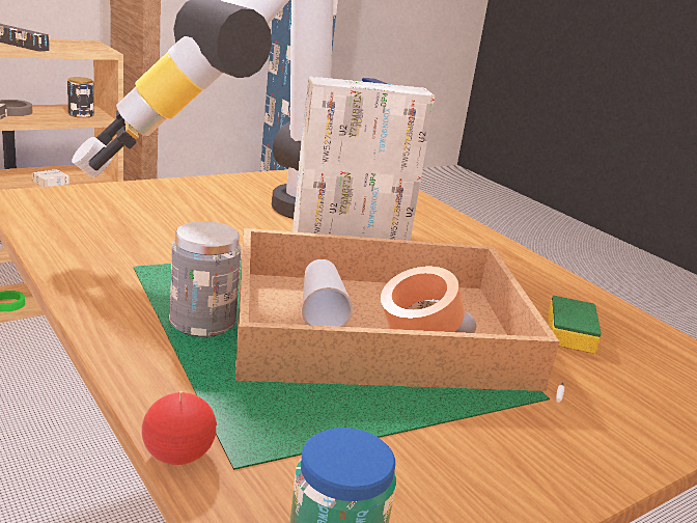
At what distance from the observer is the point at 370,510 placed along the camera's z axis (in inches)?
22.80

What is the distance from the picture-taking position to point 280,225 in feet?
4.526

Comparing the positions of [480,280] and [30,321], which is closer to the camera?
[480,280]

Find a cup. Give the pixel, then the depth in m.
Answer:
(325, 301), 1.091 m

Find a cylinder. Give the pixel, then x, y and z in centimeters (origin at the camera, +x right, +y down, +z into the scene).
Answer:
(87, 155), at (-37.2, -15.2, 108.8)

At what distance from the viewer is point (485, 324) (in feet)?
3.639

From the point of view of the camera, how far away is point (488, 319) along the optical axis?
1.125 metres

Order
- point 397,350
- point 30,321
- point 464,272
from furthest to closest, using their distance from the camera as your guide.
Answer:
point 30,321
point 464,272
point 397,350

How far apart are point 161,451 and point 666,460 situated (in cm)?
57.3

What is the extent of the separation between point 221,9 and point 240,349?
18.32 inches

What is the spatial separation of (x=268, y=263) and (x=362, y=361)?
12.20 inches

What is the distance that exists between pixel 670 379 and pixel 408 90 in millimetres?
575

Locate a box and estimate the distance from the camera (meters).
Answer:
(361, 158), 1.161 meters

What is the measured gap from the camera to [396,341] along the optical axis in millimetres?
907

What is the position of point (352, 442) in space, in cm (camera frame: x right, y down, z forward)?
(0.3, 15.0, 61.8)

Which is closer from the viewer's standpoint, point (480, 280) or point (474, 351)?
point (474, 351)

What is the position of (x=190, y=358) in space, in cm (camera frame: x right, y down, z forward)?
(-19.6, 12.0, 93.7)

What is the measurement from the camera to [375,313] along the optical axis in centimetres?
109.7

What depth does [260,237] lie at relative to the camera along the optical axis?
114.2cm

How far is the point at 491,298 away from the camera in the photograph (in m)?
1.167
